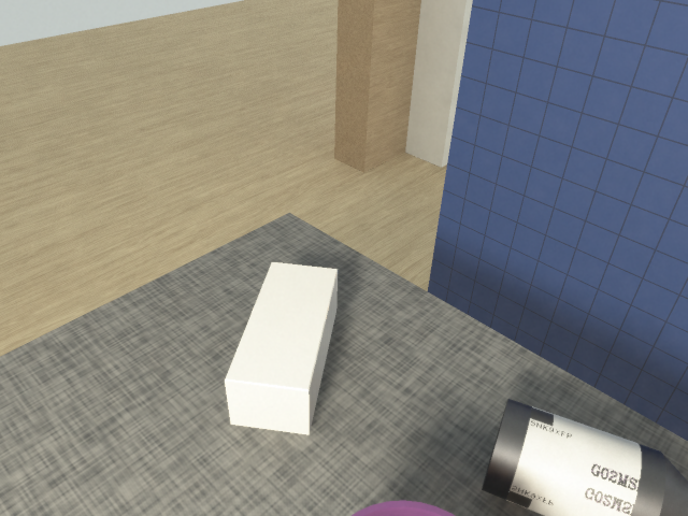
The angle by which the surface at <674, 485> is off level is 34 degrees.
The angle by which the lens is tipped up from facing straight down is 53 degrees.
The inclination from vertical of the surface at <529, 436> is 73 degrees.
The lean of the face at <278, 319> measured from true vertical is 90 degrees.
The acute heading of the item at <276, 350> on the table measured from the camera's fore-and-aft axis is 7 degrees.
